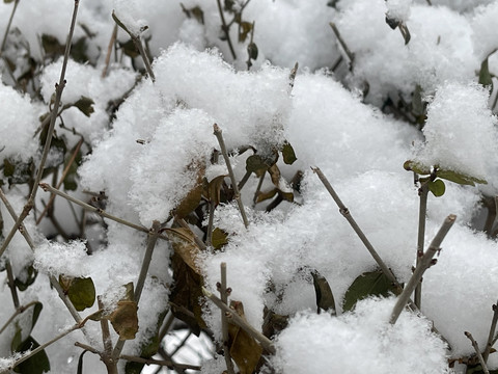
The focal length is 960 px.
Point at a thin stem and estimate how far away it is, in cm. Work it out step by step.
Pixel: (141, 277)
Endpoints: (115, 358), (158, 221)
Apparent span = sqrt((158 - 115)**2 + (358 - 221)**2) = 144 px
Actual span ~ 9.4 cm
Distance from the camera = focal length * actual span / apparent span = 960 * 9.4 / 144 = 62.7 cm
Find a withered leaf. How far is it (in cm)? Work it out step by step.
Pixel: (126, 315)
Endpoints: (122, 339), (130, 282)
Apparent span = sqrt((130 - 122)**2 + (339 - 282)**2) = 58 px
Actual span ~ 3.8 cm
Distance from the camera = focal length * actual span / apparent span = 960 * 3.8 / 58 = 62.9 cm
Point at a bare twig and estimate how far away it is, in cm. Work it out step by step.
Pixel: (421, 237)
Endpoints: (418, 308), (423, 183)
Apparent span = sqrt((423 - 418)**2 + (308 - 183)**2) = 125 px
Actual span ~ 7.9 cm
Distance from the camera = focal length * actual span / apparent span = 960 * 7.9 / 125 = 60.7 cm
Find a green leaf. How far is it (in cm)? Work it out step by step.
Pixel: (367, 288)
Endpoints: (342, 300), (388, 278)
Apparent span = sqrt((388 - 342)**2 + (300 - 278)**2) = 51 px
Actual span ~ 3.4 cm
Distance from the camera = focal length * actual span / apparent span = 960 * 3.4 / 51 = 64.0 cm
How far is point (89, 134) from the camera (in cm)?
89.3
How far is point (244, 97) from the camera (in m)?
0.72
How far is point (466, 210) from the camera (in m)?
0.77
